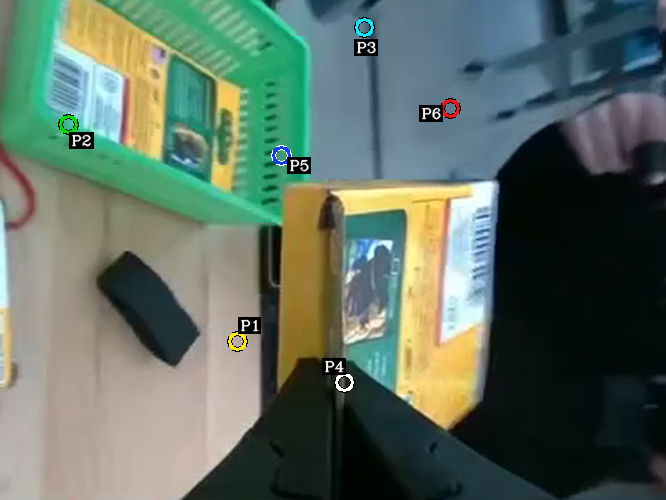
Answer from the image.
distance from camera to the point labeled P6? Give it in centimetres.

Maybe 310.8 cm.

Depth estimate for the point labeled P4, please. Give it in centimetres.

Depth: 9.5 cm.

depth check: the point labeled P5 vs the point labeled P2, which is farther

The point labeled P5, by depth.

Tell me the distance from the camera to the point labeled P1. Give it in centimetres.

Close to 32.2 cm.

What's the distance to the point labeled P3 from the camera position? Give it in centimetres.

242.6 cm from the camera.

